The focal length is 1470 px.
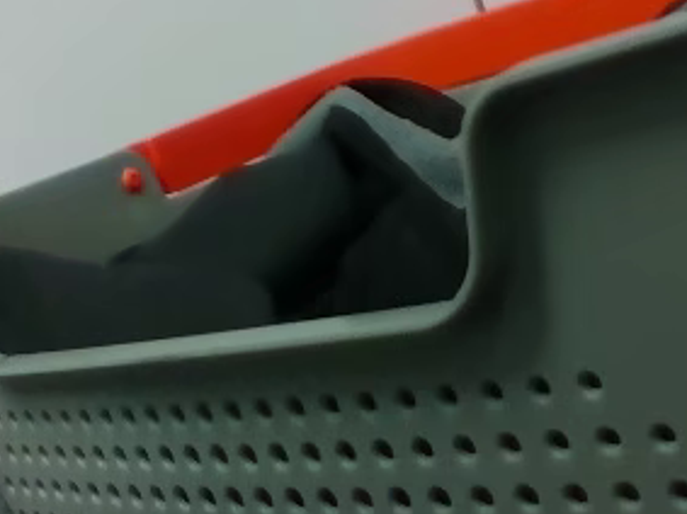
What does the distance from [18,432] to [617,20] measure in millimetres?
271

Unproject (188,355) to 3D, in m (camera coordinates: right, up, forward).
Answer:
(-0.033, -0.021, 0.311)

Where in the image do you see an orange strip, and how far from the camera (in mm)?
(491, 30), 572 mm

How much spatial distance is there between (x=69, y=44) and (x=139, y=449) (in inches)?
19.68

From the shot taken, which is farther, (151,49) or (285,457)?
(151,49)

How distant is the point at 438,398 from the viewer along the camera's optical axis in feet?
0.896

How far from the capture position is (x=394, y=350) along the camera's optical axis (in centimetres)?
27.3

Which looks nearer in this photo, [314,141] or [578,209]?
[578,209]

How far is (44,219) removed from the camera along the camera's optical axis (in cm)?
51.1

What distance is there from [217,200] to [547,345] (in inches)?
7.63

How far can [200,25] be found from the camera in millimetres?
742

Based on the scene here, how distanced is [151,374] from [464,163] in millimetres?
120

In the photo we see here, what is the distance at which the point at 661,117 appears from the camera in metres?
0.221

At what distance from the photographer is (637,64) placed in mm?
217

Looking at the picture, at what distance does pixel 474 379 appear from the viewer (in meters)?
0.265

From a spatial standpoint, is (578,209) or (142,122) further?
(142,122)

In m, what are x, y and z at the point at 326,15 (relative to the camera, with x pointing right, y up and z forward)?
(-0.008, 0.112, 0.686)

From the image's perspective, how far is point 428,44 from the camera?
0.586 m
